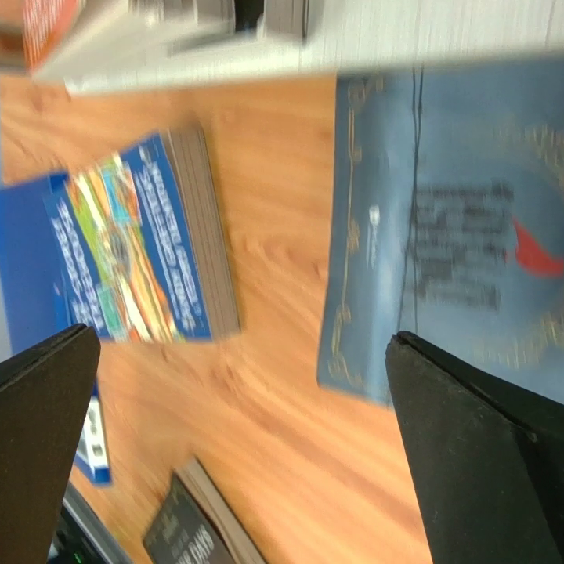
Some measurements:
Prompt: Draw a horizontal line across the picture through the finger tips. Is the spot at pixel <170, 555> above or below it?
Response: below

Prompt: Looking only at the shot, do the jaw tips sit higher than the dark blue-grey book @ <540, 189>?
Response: no

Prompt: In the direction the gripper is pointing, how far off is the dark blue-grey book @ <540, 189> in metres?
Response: 0.051

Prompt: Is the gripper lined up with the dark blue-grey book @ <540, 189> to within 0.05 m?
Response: no

